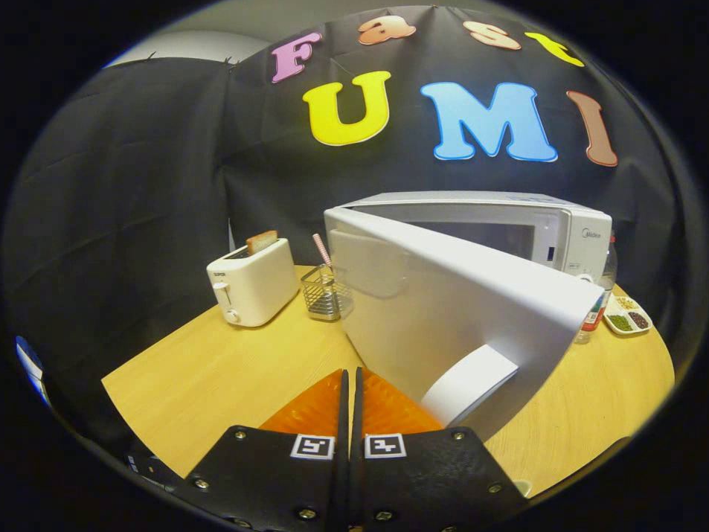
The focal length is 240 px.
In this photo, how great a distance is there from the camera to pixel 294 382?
1.033 ft

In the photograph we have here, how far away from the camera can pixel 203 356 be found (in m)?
0.390

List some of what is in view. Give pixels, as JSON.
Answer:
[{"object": "microwave", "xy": [573, 228]}]

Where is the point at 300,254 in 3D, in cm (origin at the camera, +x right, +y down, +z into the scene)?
(-19.5, -4.7, 86.0)

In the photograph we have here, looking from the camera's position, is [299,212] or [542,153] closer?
[542,153]

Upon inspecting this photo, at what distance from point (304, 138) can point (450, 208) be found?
653 mm

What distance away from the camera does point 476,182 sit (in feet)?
1.820

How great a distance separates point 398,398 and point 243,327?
473mm

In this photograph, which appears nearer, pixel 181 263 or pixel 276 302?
pixel 276 302

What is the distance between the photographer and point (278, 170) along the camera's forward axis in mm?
768

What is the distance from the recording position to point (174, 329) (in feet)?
2.328

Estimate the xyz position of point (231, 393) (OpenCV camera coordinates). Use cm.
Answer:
(-19.3, 22.6, 29.4)

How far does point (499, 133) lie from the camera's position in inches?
18.30

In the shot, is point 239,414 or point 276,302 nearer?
point 239,414

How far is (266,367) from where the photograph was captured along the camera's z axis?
353 mm

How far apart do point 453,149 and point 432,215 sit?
1.407 feet

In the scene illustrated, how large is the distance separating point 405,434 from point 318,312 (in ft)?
1.391

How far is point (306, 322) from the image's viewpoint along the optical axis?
0.481 meters
